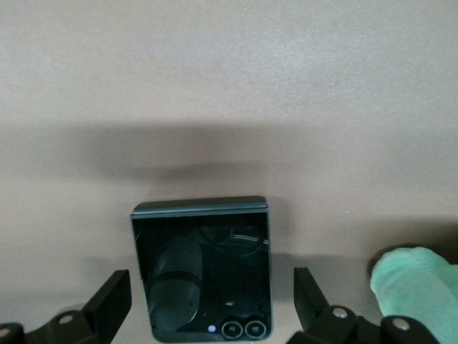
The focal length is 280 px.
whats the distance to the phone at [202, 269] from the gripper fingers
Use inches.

0.9 in

